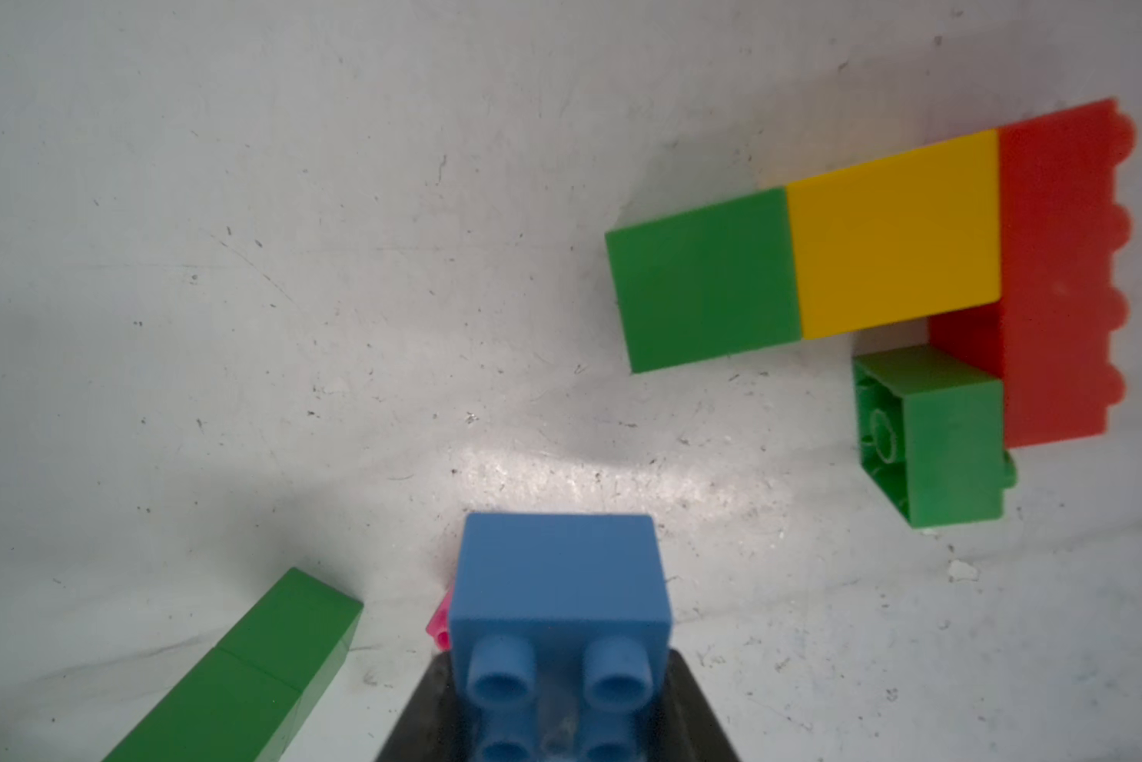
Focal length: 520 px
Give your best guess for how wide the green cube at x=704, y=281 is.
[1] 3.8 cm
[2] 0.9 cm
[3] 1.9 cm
1
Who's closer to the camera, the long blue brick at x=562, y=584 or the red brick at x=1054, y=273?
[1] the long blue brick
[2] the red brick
1
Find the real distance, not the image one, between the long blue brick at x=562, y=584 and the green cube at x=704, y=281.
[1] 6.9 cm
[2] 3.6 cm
1
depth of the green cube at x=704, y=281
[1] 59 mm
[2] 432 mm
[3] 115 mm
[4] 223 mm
3
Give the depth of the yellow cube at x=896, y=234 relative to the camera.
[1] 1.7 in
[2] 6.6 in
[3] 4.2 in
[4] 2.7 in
3
